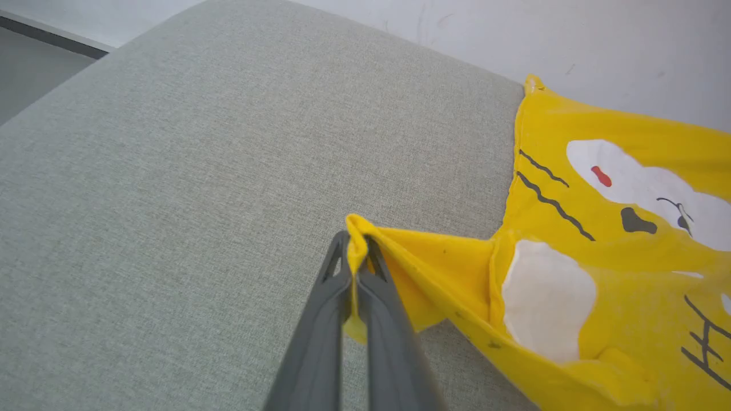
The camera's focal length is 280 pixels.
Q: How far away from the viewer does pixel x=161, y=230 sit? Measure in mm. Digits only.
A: 170
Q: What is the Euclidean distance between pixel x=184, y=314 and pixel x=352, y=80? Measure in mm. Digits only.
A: 236
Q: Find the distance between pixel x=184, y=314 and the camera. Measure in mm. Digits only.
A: 150
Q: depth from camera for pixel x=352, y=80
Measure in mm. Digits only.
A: 278
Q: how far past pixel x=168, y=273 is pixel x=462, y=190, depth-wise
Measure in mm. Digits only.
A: 55
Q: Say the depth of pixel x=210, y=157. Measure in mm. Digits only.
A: 200
